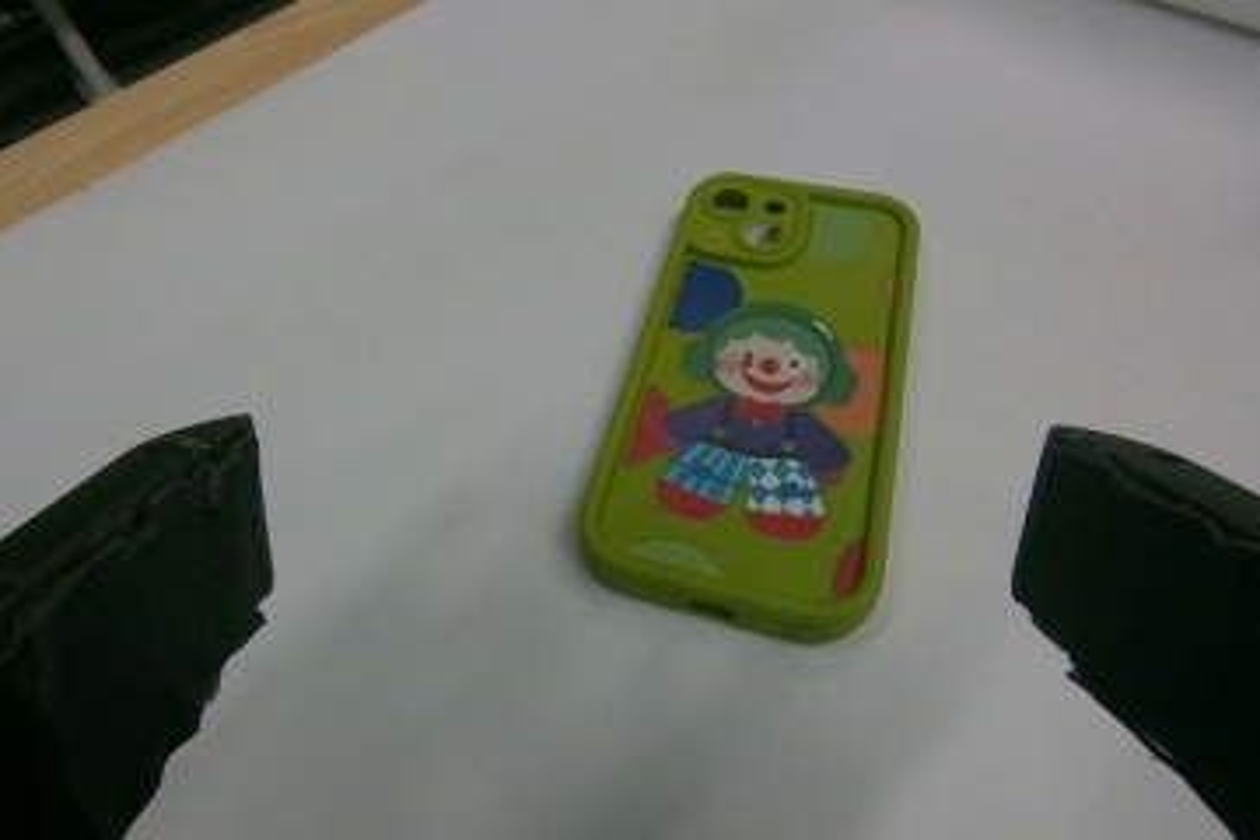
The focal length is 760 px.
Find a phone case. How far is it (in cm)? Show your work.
Position in the image: (736, 498)
Opposite edges: (624, 387), (898, 426)
Apparent size = √((898 − 624)² + (426 − 387)²) = 277 px
Physical size ≈ 7.4 cm
Depth = focal length × physical size ÷ apparent size = 760 × 7.4 ÷ 277 = 20.3 cm
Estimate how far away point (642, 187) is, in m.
0.280
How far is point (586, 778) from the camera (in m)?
0.172
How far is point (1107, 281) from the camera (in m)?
0.236
